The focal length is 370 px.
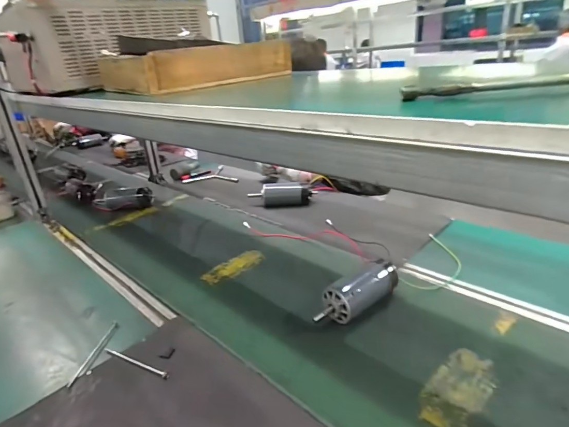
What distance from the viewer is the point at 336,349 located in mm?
601

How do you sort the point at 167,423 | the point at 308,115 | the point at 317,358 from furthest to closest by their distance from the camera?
the point at 317,358
the point at 167,423
the point at 308,115

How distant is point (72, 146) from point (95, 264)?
5.165 ft

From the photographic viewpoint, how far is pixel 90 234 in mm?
1090

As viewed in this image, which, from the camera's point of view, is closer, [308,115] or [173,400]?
[308,115]

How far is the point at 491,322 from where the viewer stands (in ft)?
2.13

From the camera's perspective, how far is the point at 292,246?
0.93 meters

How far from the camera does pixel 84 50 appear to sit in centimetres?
77.0

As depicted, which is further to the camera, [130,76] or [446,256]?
[446,256]

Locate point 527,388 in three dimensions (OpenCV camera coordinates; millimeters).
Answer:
(345, 248, 531)

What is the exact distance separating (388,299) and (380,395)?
221 mm

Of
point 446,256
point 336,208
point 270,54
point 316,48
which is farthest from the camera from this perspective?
point 316,48

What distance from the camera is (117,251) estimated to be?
99.2cm

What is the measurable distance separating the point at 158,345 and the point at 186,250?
0.38 meters

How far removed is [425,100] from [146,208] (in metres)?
1.08

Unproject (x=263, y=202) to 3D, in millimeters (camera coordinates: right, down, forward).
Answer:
(-66, -33, 1173)

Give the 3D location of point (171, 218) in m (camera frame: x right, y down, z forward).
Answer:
(-0.363, 0.018, 1.173)

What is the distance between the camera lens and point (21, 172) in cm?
113.2

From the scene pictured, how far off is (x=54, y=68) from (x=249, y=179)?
788 mm

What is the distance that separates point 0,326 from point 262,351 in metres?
0.54

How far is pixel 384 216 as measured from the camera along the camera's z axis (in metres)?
1.02

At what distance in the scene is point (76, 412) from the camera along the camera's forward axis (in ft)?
1.77

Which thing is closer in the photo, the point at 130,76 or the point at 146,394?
the point at 146,394
